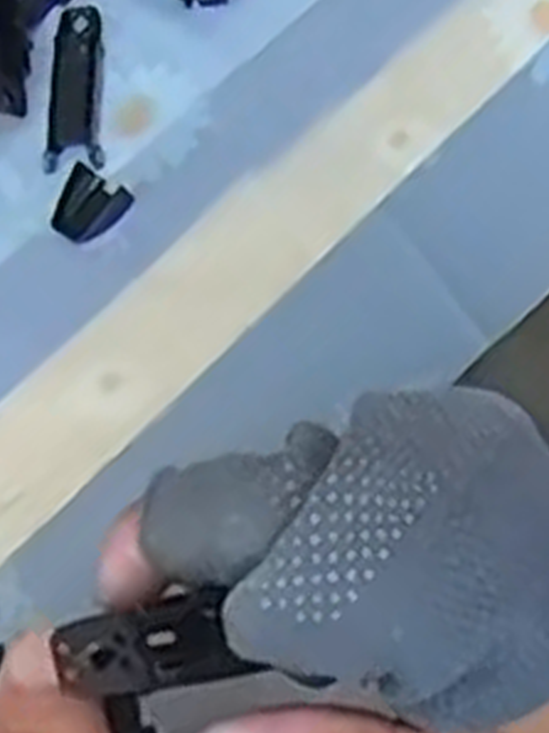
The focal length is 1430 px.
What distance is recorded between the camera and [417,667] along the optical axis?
0.806ft

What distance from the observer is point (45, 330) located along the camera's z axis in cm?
41.8

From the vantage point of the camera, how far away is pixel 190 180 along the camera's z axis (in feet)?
1.450

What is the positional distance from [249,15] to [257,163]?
6.2 centimetres

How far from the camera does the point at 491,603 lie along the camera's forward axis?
24.9cm

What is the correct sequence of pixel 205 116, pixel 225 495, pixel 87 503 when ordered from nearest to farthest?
pixel 225 495 → pixel 87 503 → pixel 205 116

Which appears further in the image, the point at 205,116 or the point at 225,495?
the point at 205,116

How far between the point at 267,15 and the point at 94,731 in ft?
0.929

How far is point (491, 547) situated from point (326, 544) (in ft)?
0.102

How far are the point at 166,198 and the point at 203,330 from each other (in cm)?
5.1

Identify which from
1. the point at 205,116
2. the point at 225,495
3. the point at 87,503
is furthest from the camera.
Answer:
the point at 205,116

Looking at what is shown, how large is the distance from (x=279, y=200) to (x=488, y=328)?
0.076 meters

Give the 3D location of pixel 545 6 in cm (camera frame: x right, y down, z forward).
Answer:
(8.8, -11.8, 45.8)

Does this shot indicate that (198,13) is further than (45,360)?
Yes

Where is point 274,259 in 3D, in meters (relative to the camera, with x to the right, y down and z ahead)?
(0.000, -0.032, 0.425)

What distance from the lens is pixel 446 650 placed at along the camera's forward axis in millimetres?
245

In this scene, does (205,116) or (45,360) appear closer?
(45,360)

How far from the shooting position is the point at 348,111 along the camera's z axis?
0.452 m

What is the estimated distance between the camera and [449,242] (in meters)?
0.441

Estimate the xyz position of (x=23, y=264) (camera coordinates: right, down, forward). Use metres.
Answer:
(-0.075, -0.031, 0.430)

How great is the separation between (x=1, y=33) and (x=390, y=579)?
0.903 feet

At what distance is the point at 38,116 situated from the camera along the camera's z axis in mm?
453

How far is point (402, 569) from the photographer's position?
9.73 inches
